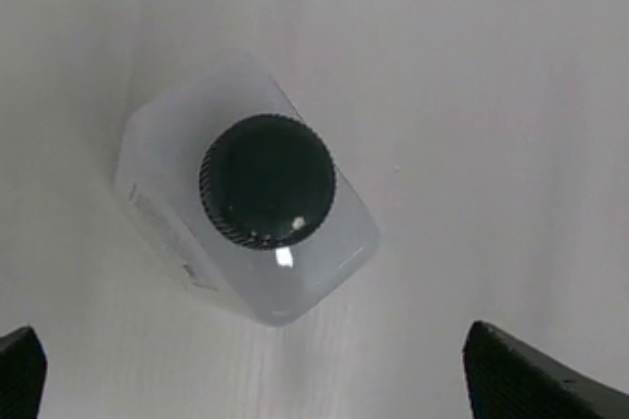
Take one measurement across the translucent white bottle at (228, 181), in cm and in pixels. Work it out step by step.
Real span ≈ 7.4 cm
Opposite edges: (166, 94), (316, 304)
Span in pixels = √((316 - 166)² + (304 - 94)²) = 258 px
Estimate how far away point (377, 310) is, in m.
0.38
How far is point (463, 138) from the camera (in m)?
0.39
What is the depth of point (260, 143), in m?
0.18
